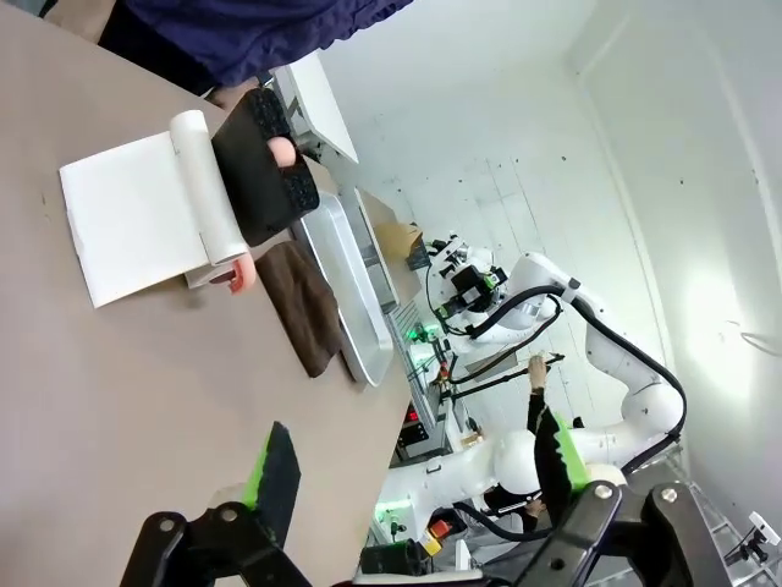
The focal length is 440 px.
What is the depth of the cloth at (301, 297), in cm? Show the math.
Physical span ≈ 16.6 cm
Opposite edges: (277, 244), (330, 357)
Span in pixels = sqrt((330 - 277)^2 + (357 - 244)^2) = 125 px
Depth = focal length * physical span / span in pixels = 440 * 16.6 / 125 = 58.4 cm
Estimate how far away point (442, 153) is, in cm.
401.8
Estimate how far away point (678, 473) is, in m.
4.09
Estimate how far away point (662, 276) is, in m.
3.58
